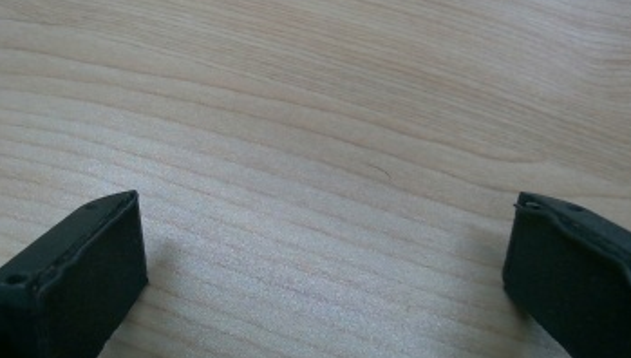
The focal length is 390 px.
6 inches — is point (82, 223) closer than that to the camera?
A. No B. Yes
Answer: B. Yes
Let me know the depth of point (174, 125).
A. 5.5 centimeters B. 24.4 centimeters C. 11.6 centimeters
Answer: C. 11.6 centimeters
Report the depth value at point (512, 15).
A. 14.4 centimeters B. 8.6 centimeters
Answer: A. 14.4 centimeters
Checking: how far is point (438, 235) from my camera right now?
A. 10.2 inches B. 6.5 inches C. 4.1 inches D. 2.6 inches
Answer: C. 4.1 inches
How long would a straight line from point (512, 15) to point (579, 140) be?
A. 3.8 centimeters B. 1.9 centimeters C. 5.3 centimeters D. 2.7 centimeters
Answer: C. 5.3 centimeters
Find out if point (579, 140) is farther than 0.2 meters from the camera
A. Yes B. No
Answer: B. No
